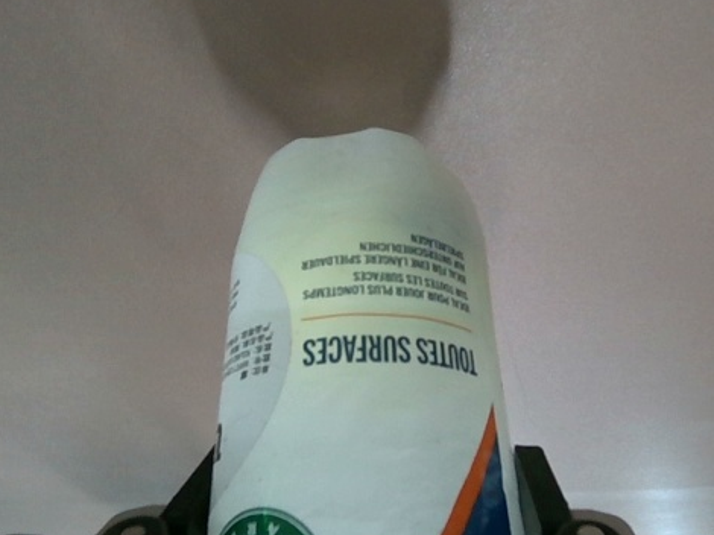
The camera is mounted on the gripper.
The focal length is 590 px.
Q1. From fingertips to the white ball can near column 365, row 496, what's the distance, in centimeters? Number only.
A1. 6.0

